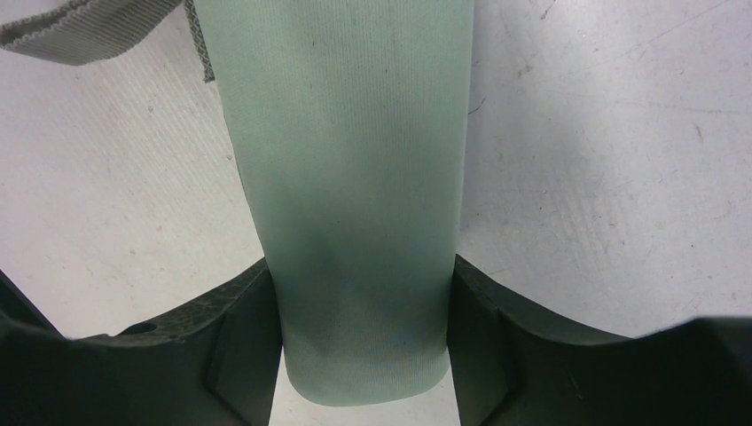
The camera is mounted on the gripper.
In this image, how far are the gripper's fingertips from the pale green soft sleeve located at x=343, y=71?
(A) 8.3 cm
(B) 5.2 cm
(A)

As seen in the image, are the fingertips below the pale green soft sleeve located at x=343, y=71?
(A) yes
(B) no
(A)

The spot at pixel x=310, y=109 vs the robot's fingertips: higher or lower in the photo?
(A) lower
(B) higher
(B)

